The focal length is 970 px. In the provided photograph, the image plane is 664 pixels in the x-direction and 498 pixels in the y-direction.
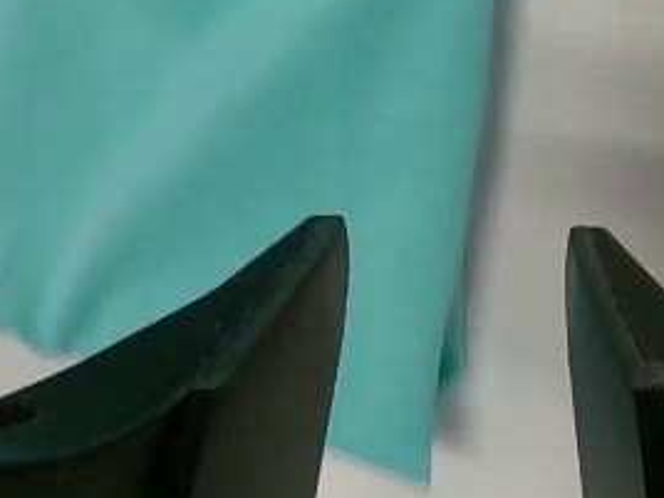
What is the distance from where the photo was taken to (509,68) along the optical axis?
219mm

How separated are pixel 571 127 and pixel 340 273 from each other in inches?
3.65

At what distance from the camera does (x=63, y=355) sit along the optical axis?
1.154 feet

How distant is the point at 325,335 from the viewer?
13.6cm

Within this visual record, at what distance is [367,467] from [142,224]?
0.10 m

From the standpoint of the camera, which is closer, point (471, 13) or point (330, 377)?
point (330, 377)

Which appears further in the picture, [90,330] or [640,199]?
[90,330]

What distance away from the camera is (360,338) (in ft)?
0.90

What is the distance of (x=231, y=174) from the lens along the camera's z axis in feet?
0.89

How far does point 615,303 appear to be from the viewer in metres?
0.10

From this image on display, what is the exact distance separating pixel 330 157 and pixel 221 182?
38 mm

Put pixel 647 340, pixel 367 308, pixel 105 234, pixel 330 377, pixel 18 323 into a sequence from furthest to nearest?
pixel 18 323, pixel 105 234, pixel 367 308, pixel 330 377, pixel 647 340

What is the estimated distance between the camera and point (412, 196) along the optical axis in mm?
243

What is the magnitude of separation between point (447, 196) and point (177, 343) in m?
0.14

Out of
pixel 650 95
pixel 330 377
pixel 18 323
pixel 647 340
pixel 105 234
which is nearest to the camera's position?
pixel 647 340

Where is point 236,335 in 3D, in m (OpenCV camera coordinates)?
(-0.009, 0.008, 0.100)

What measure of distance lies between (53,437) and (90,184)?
0.24 metres

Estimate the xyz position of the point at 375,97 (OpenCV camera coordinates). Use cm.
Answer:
(1.1, -3.7, 23.7)

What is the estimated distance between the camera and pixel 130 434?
2.89 inches

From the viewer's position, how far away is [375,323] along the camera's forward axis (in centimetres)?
27.0

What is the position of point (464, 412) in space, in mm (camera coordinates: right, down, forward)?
(38, 46, 277)

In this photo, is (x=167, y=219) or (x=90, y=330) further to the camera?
(x=90, y=330)

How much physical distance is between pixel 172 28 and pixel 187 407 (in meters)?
0.20
